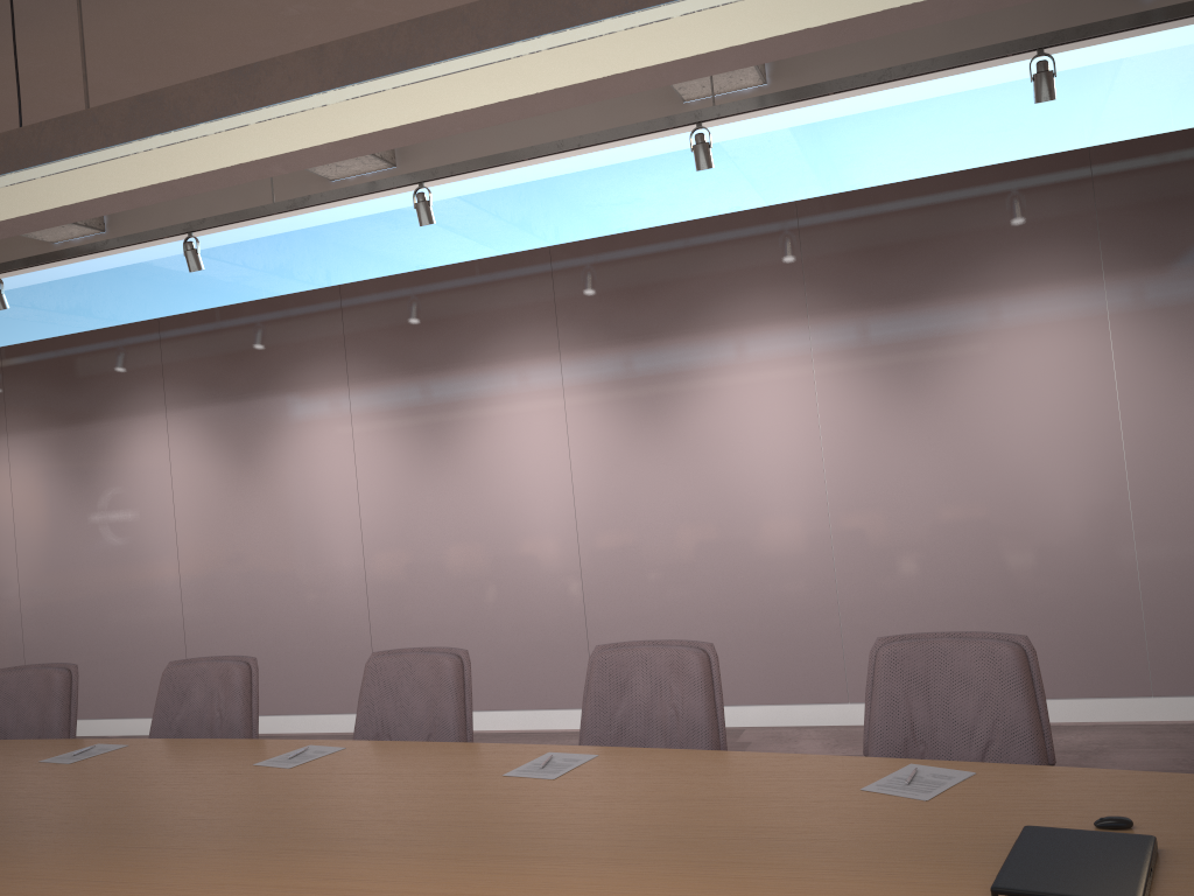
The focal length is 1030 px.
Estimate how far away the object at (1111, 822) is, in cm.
200.2
